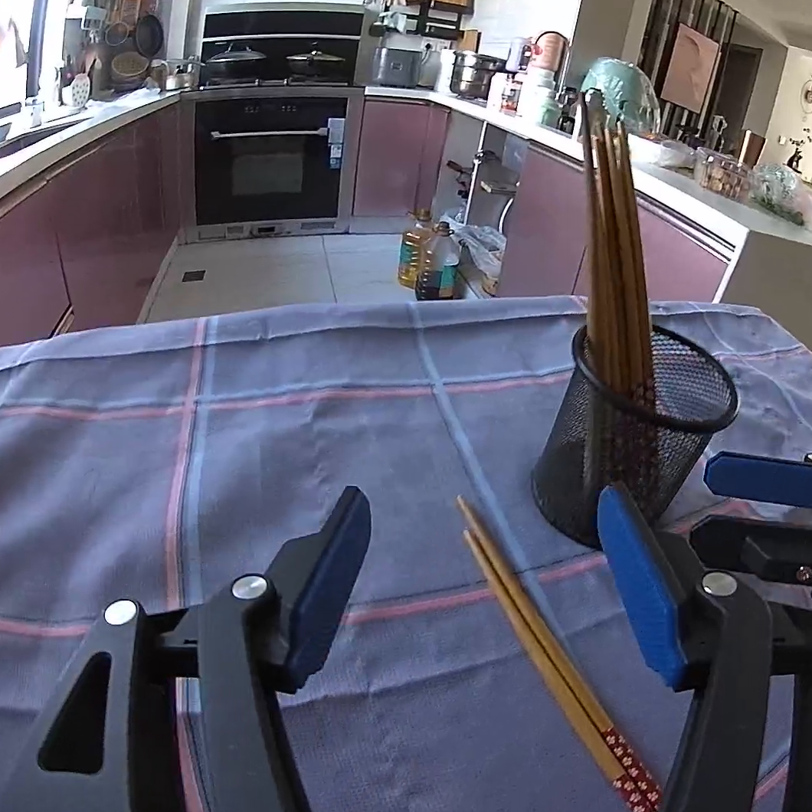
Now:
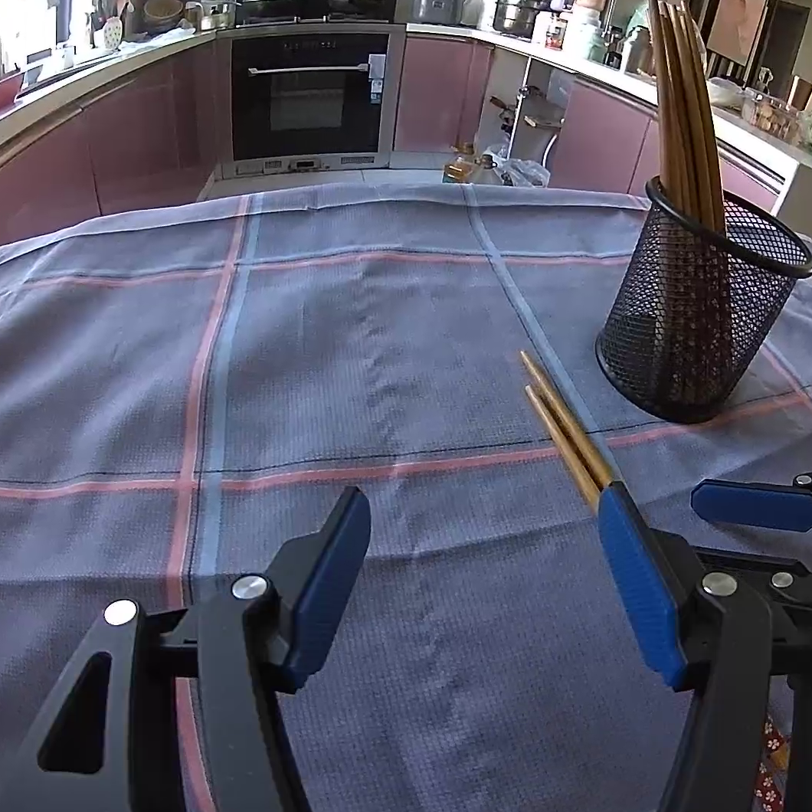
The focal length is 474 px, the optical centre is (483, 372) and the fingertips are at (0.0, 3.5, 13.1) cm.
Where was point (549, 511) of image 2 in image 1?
[486, 647]
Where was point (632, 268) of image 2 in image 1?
[564, 410]
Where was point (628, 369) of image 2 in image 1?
[560, 503]
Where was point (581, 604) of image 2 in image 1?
[514, 723]
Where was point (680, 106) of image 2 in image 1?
[612, 239]
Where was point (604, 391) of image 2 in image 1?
[538, 526]
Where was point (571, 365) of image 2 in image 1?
[507, 503]
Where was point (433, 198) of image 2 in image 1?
[379, 323]
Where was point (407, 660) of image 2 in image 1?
[370, 774]
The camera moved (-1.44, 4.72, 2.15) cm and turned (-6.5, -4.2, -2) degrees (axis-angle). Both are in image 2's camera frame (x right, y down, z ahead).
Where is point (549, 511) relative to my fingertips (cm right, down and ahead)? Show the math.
Match in image 1: (486, 647)
Lens distortion: too large to triangulate
Depth by eye ≈ 17.3 cm
Right of the camera ≈ 2.5 cm
Down from the camera ≈ 5.3 cm
Offset = (right, down, depth) − fingertips = (2.5, 5.3, 17.3) − (0.0, 3.5, 13.1) = (2.5, 1.8, 4.2) cm
Between the fingers? no
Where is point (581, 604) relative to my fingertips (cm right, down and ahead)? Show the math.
Match in image 1: (514, 723)
Lens distortion: too large to triangulate
Depth by eye ≈ 14.6 cm
Right of the camera ≈ 3.4 cm
Down from the camera ≈ 8.0 cm
Offset = (right, down, depth) − fingertips = (3.4, 8.0, 14.6) − (0.0, 3.5, 13.1) = (3.4, 4.5, 1.5) cm
Between the fingers? no
